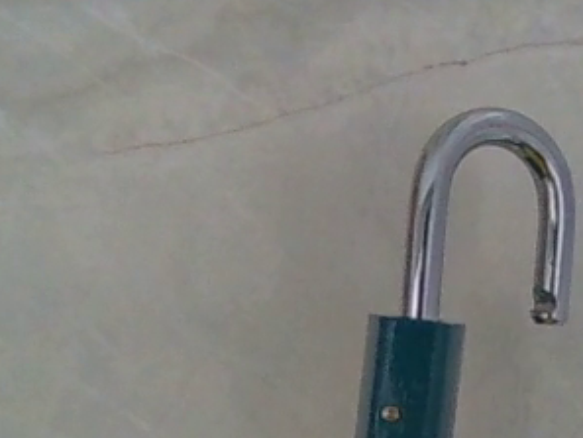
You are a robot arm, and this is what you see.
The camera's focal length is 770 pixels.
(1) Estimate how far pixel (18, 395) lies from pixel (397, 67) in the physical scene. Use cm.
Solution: 8.7 centimeters
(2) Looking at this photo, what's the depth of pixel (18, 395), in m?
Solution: 0.139 meters
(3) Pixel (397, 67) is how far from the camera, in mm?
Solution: 129 millimeters
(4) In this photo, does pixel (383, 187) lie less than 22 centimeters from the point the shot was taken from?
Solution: yes
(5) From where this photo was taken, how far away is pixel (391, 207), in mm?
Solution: 130 millimeters
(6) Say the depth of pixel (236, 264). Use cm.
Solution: 13.4 centimeters
